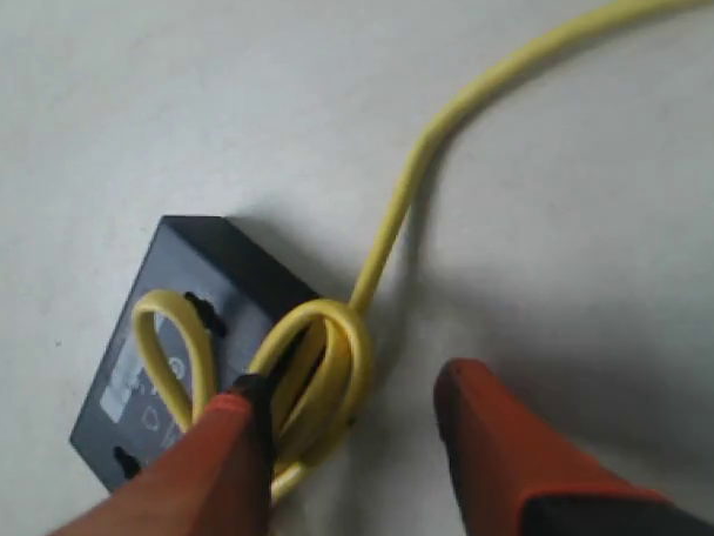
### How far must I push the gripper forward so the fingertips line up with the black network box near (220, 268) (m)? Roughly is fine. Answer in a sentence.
Moving straight along its axis, the tool tip reaches the level of the black network box near (220, 268) after 0.04 m.

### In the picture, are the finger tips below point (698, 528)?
No.

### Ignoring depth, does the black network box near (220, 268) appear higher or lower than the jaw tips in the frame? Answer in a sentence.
In the frame, the black network box near (220, 268) appears higher than the jaw tips.

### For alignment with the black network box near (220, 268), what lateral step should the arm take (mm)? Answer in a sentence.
The arm's lateral step to align the jaws with the black network box near (220, 268) is 35 mm to the left.

